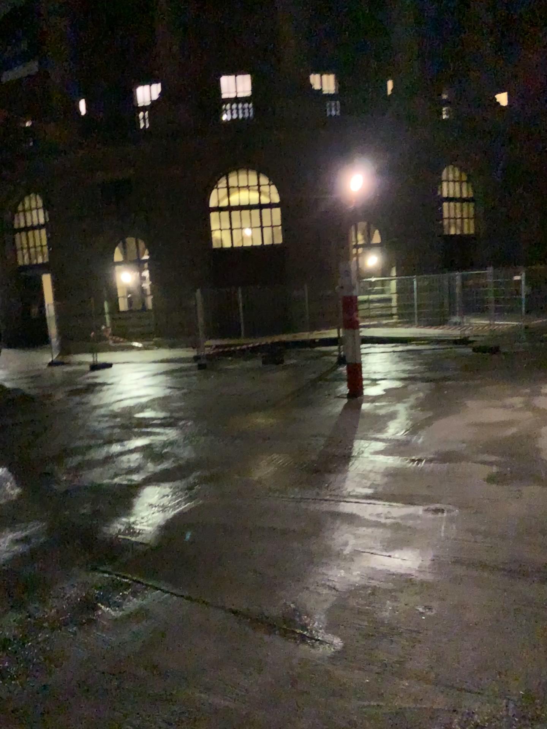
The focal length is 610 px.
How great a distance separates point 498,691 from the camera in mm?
2148

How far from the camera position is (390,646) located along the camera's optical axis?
2461 millimetres

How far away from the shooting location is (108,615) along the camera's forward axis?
284cm

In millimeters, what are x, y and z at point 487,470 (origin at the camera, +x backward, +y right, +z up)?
(-4738, 1675, -884)

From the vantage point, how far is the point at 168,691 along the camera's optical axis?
7.40 feet

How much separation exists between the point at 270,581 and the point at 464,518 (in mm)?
1419

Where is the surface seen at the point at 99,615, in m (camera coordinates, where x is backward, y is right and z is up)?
(-2.85, -0.81, -1.21)

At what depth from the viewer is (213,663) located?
7.94ft

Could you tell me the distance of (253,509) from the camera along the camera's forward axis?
422 cm

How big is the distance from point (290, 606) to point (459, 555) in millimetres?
1042

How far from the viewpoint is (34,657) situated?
252cm

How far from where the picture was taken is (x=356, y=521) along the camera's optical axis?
3887 mm

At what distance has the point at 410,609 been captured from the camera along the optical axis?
2742 millimetres

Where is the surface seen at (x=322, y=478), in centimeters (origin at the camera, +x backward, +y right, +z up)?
(-487, 40, -98)
